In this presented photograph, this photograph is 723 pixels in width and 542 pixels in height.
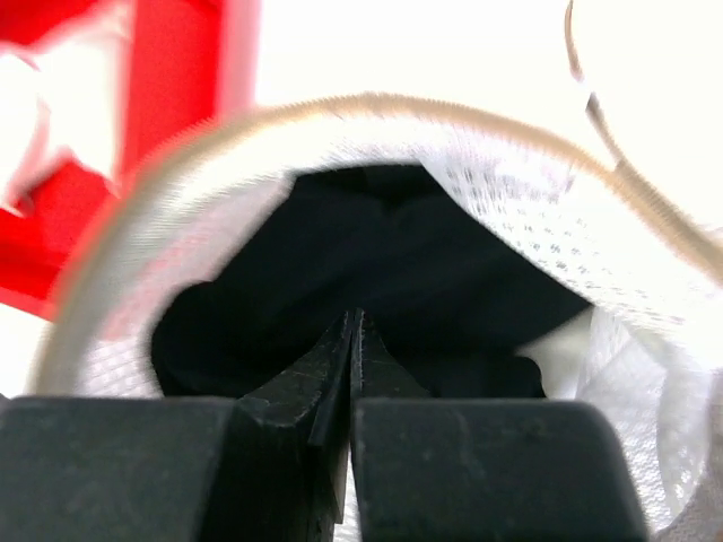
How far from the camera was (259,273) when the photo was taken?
20.2 centimetres

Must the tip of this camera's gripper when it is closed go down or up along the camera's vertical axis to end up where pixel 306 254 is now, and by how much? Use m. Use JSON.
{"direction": "up", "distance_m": 0.025}

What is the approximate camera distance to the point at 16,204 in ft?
1.511

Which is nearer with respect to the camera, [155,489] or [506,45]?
[155,489]

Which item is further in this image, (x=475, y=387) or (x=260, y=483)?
(x=475, y=387)

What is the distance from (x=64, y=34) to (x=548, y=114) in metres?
0.425

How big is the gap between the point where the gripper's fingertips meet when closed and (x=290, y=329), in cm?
7.6

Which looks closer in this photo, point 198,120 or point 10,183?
point 198,120

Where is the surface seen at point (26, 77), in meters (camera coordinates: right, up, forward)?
(-0.325, 0.181, 0.415)

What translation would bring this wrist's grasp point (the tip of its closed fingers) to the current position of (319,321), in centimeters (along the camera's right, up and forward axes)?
(-2.0, -0.7, 6.8)

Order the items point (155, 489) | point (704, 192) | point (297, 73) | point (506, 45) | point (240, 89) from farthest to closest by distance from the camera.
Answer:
1. point (240, 89)
2. point (297, 73)
3. point (506, 45)
4. point (704, 192)
5. point (155, 489)

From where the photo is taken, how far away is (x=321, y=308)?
21.5 cm

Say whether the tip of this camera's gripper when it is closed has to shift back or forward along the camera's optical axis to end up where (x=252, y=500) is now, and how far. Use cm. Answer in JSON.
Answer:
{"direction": "back", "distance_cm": 10.8}

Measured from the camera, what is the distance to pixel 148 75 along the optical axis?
268mm

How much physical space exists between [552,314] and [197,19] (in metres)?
0.295

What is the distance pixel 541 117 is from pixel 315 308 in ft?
0.485

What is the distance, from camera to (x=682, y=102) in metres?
0.195

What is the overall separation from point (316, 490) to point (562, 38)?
9.31 inches

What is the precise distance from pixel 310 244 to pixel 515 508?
0.597ft

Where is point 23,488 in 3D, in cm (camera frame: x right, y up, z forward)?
(-2.4, -1.5, 3.0)

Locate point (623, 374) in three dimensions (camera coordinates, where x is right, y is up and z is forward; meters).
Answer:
(0.111, -0.047, 0.194)

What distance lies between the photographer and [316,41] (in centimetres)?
29.1

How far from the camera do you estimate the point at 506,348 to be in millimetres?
218

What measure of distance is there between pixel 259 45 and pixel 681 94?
0.857 feet

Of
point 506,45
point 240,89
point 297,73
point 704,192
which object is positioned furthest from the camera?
point 240,89

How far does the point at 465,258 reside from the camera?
0.664 feet

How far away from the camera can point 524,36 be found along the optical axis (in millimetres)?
227
